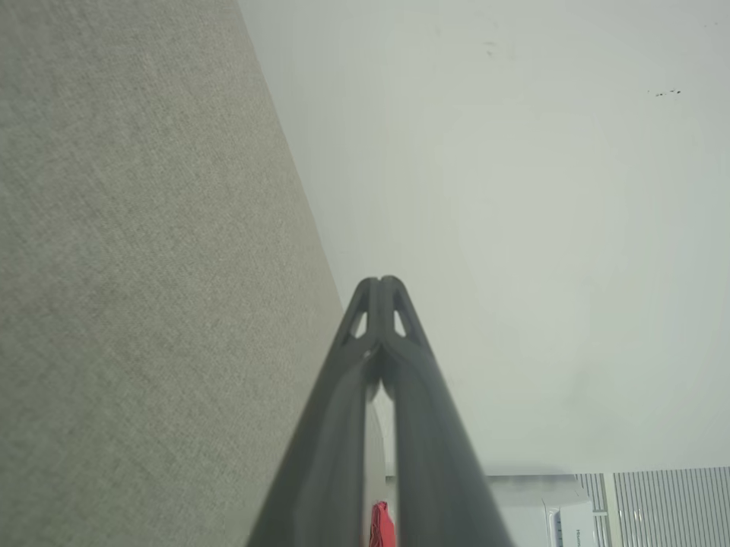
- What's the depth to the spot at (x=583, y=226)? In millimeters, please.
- Somewhere near 633 millimeters.
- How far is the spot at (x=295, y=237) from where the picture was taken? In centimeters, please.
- Estimated at 33.9 centimeters.
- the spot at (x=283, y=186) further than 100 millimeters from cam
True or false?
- True.
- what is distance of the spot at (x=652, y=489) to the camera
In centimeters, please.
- The depth is 105.1 centimeters.
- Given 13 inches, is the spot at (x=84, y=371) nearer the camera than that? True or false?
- True.
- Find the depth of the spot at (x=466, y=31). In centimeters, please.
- That's 48.5 centimeters.
